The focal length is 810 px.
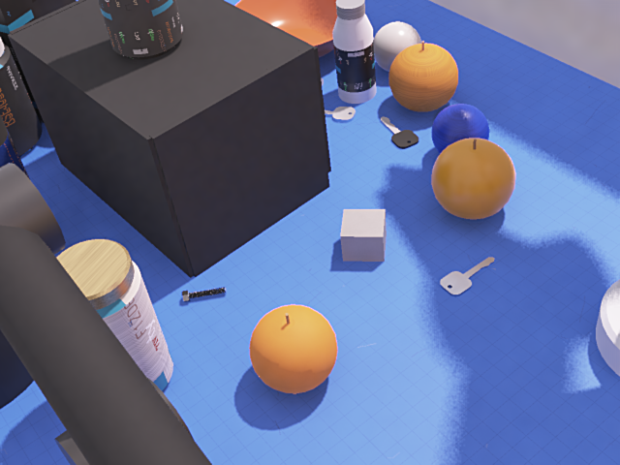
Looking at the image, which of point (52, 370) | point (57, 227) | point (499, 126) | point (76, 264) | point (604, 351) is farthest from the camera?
point (499, 126)

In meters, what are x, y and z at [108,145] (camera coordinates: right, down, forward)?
(-0.177, -0.076, 0.712)

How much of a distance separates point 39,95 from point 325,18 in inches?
15.23

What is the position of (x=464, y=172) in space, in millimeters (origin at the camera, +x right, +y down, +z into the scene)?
(135, -52, 707)

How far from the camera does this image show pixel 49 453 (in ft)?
2.033

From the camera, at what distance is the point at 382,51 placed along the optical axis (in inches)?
35.62

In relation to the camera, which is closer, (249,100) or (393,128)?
(249,100)

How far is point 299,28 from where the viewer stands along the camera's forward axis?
102.4 cm

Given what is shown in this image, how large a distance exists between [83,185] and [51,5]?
21.2 centimetres

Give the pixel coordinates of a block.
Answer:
[363, 234]

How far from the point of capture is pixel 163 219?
706 millimetres

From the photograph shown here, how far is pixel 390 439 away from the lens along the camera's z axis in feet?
1.960

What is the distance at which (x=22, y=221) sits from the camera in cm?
42.0

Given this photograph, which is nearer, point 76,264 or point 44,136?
point 76,264

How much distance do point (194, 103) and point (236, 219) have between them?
12.6cm

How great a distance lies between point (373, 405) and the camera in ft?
2.034

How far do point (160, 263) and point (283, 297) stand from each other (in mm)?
129

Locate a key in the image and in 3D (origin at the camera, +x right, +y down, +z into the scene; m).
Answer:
[401, 136], at (0.096, -0.101, 0.848)

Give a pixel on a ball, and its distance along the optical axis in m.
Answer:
(458, 125), 0.774 m

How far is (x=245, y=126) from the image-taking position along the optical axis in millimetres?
687
